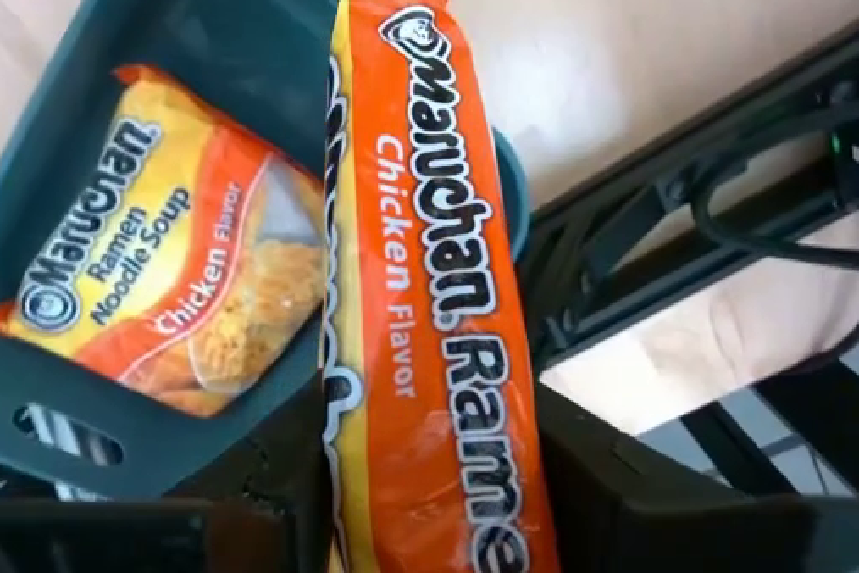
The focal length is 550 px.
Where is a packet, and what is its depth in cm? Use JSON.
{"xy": [431, 438], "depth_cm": 7.4}
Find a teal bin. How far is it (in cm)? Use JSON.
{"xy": [236, 38], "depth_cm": 20.1}
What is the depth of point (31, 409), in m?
0.219
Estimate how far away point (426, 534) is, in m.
0.069
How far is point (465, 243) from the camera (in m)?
0.085
